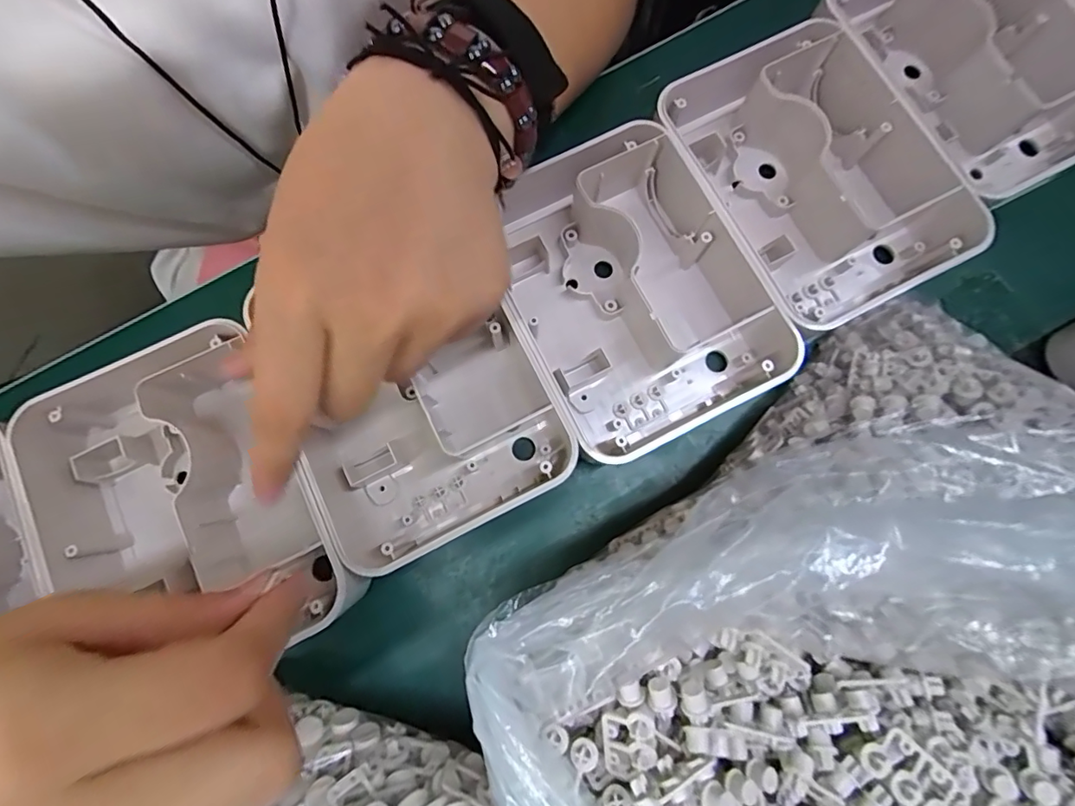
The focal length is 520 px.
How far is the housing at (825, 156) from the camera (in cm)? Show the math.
Edges: (744, 50), (904, 292)
Real span ~ 13.2 cm
Span in the image = sqrt((904 - 744)**2 + (292 - 50)**2) = 290 px
Depth = focal length * real span / span in the image = 520 * 13.2 / 290 = 23.7 cm
